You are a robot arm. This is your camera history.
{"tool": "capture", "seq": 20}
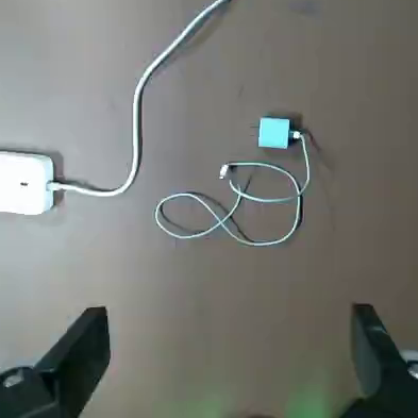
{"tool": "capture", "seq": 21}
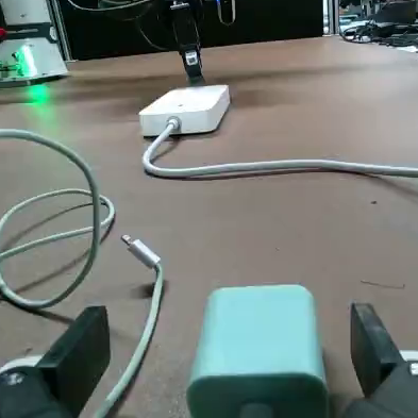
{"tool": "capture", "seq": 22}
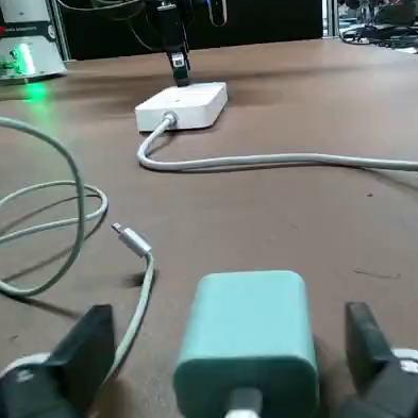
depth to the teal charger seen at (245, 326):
128 mm.
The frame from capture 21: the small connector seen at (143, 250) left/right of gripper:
Left.
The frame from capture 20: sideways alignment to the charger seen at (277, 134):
38 mm right.
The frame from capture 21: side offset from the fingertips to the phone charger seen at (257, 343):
9 mm right.
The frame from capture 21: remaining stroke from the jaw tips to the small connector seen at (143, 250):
56 mm.
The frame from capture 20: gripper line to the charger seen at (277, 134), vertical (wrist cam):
47 mm up.
